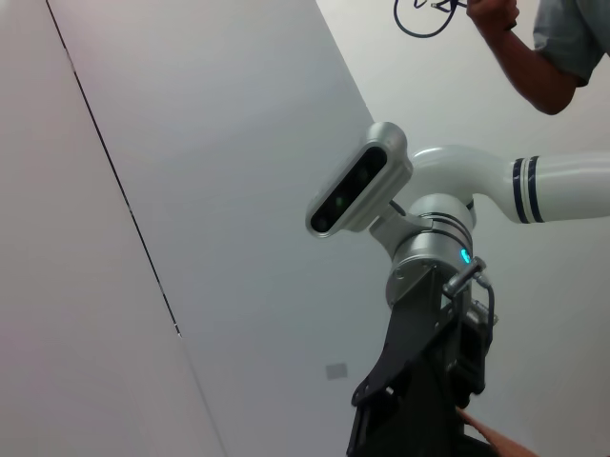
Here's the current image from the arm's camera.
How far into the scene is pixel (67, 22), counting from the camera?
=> I'd estimate 41.7 inches.
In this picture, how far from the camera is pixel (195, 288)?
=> It's roughly 37.6 inches from the lens.
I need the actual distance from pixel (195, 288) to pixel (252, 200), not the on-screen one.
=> That's roughly 6.8 inches.
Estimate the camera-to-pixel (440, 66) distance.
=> I'd say 64.9 inches.
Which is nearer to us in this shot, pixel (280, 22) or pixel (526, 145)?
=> Pixel (280, 22) is closest.
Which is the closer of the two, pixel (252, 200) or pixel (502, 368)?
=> Pixel (252, 200) is closest.
